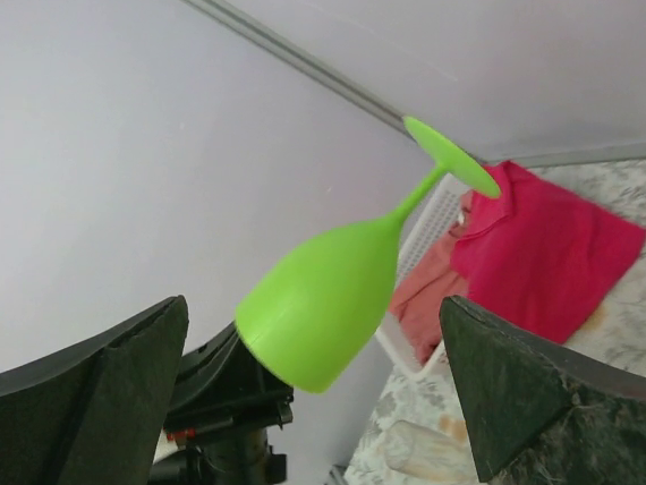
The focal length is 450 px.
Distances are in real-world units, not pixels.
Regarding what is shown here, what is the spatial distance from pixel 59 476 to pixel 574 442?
8.6cm

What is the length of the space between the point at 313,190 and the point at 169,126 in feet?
0.967

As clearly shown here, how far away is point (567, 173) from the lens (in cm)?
73.4

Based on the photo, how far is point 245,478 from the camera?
37.2 centimetres

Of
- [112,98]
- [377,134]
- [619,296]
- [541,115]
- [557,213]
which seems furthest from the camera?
[377,134]

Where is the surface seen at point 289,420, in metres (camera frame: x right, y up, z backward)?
(-0.025, -0.135, -0.334)

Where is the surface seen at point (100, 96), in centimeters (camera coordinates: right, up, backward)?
(-38.2, 25.0, -74.9)

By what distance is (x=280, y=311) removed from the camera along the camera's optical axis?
0.843ft

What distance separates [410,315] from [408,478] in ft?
0.922

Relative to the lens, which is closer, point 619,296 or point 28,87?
point 619,296

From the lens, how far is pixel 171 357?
0.130 metres

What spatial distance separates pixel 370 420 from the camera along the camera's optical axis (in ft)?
3.013

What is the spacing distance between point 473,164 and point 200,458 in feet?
1.055

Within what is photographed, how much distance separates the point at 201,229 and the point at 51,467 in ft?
2.561

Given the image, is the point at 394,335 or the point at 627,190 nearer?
the point at 627,190

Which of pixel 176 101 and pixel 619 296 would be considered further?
pixel 176 101

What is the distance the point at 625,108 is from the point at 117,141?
778 mm

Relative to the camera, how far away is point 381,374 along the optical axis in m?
0.978

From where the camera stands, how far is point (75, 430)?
78 millimetres

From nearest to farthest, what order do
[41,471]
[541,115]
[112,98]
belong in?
[41,471]
[541,115]
[112,98]

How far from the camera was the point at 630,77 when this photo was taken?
0.525m

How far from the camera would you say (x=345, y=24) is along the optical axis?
2.228ft

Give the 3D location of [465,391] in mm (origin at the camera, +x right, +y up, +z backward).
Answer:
(40, -42, -124)
